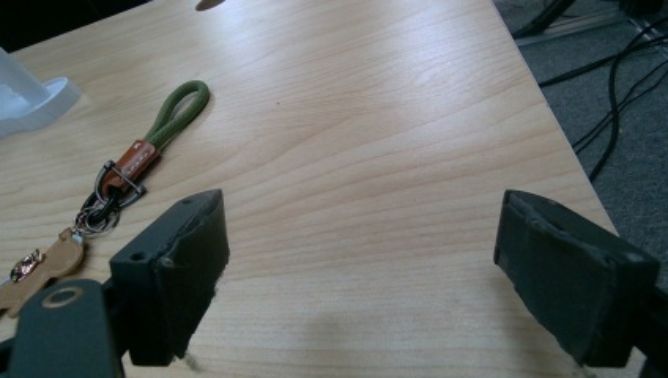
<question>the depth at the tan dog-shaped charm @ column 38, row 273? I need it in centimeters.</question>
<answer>approximately 17.2 cm</answer>
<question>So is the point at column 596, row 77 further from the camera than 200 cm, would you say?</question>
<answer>nope</answer>
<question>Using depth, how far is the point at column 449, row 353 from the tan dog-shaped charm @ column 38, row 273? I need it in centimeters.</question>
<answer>approximately 19.7 cm</answer>
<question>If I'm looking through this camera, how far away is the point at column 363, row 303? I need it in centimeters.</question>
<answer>approximately 11.7 cm</answer>
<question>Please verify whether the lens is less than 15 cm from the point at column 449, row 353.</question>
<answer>yep</answer>
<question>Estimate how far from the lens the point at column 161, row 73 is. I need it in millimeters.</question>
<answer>approximately 297 mm</answer>
